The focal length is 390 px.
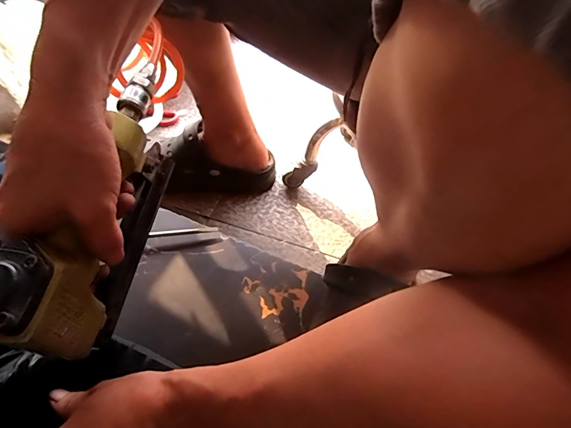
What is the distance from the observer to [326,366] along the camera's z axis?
7.35 inches

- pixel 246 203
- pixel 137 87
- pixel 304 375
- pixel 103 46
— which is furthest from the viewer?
pixel 246 203

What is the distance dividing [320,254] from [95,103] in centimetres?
40.7

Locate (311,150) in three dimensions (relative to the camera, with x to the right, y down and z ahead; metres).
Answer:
(0.040, -0.099, 0.614)

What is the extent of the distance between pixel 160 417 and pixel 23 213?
152mm

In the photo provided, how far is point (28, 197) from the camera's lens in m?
0.21

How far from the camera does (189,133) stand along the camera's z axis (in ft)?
1.91

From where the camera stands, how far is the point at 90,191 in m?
0.22

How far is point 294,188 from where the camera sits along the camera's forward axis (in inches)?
25.51

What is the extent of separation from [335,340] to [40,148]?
0.19 meters

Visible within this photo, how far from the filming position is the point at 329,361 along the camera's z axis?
188 millimetres

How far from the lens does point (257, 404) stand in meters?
0.21

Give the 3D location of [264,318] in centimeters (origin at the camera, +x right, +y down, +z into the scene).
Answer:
(-2.4, 11.6, 42.7)

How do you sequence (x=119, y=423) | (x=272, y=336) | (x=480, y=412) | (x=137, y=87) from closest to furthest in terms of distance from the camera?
1. (x=480, y=412)
2. (x=119, y=423)
3. (x=137, y=87)
4. (x=272, y=336)

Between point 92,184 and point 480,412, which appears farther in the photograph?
point 92,184

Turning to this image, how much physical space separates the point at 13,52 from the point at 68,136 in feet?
2.01

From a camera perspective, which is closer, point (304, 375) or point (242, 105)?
point (304, 375)

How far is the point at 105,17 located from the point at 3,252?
5.55 inches

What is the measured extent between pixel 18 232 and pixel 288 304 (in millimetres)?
291

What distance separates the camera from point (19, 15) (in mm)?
667

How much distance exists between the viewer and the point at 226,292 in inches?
17.40

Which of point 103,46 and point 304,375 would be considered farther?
point 103,46

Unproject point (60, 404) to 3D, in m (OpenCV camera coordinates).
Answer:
(-0.176, 0.150, 0.292)
